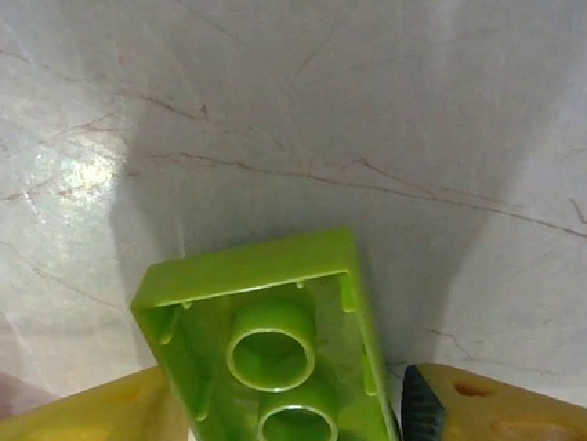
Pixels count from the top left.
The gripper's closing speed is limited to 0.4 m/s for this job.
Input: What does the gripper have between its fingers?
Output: A green plastic toy brick
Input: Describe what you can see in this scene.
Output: A green plastic toy brick is seen with its hollow underside facing the camera, between two yellow gripper fingers. Behind it is a pale grey, marble-like surface with thin reddish-brown veins. A bright reflection shines on the left side, and soft shadows fall across the surface.
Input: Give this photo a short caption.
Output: Green toy brick between yellow gripper fingers
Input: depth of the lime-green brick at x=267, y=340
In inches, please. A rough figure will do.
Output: about 3 inches
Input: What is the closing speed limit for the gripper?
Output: The gripper's closing speed limit is 0.4 m/s.
